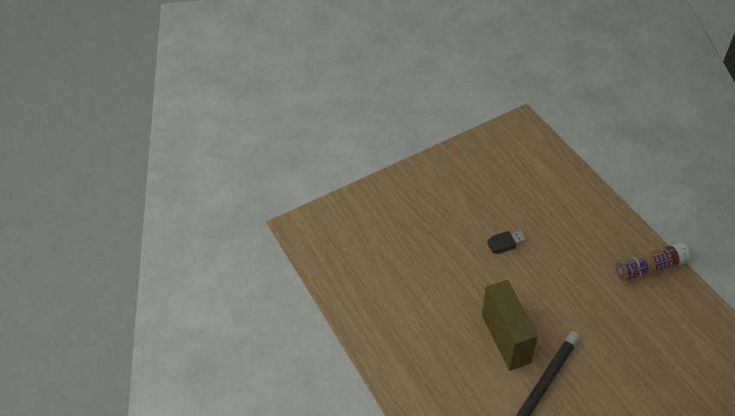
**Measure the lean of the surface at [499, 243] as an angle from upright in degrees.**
88°

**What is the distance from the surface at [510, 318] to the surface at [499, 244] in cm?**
11.8 cm

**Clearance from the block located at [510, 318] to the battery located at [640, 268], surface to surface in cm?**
12.0 cm

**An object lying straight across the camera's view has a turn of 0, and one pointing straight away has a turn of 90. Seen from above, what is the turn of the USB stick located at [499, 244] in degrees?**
19°

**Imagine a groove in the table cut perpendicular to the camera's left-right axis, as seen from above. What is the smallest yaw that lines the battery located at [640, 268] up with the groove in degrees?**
75°

